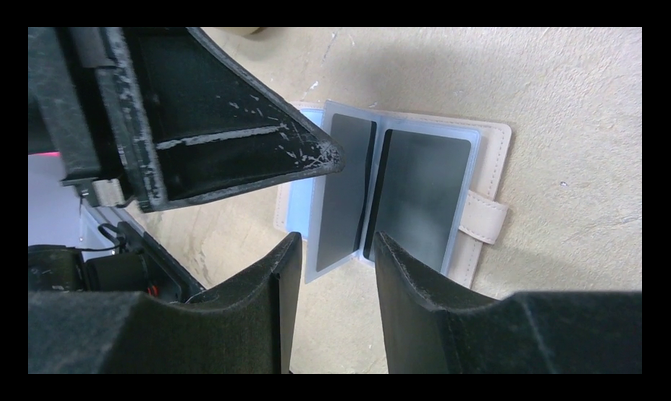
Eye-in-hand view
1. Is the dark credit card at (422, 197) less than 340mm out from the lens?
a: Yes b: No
a
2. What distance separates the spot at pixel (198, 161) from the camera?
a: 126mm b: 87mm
a
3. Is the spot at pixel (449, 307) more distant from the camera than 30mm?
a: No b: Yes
b
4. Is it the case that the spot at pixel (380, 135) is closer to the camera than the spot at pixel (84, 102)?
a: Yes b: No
b
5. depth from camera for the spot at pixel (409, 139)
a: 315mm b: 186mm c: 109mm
b
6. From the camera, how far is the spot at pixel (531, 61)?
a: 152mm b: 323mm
a
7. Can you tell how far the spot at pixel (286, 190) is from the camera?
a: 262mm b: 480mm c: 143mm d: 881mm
a
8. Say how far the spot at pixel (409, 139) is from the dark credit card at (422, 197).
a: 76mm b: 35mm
b
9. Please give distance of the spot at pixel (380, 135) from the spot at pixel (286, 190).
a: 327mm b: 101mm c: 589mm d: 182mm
b
